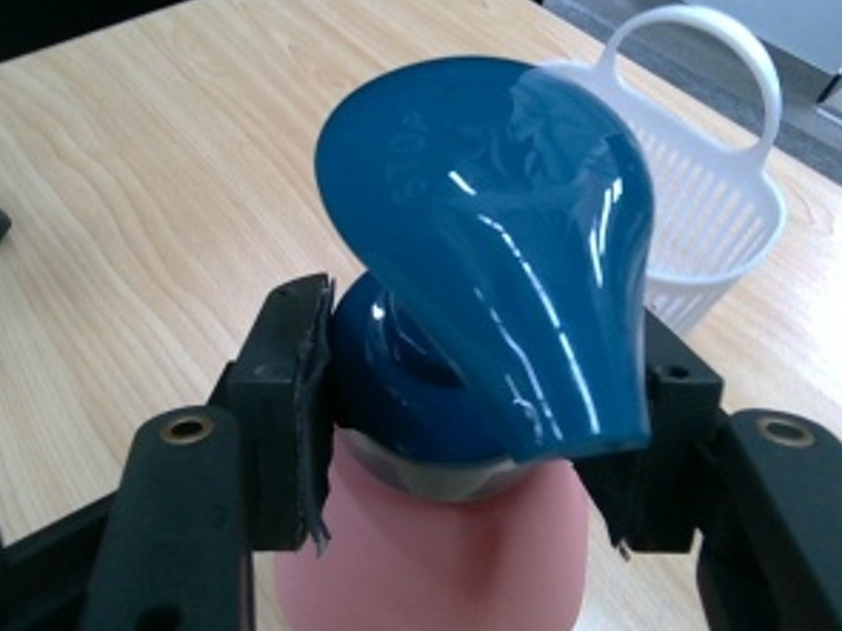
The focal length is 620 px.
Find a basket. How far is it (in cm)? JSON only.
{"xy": [720, 207], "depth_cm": 28.5}
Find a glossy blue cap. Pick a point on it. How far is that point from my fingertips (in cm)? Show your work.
Where the fingertips would meet: at (439, 324), depth ≈ 11.2 cm
Glossy blue cap: at (480, 169), depth ≈ 6.5 cm
Ahead = object depth − fingertip depth = 6.5 − 11.2 = -4.7 cm
Right of the fingertips ≈ 0.1 cm
Down from the fingertips ≈ -1.9 cm
Distance = √(ahead² + right² + down²) = √((-4.7)² + 0.1² + (-1.9)²) = 5.1 cm
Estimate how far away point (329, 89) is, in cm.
44.6
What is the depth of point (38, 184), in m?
0.38
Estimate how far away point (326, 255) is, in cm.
35.2
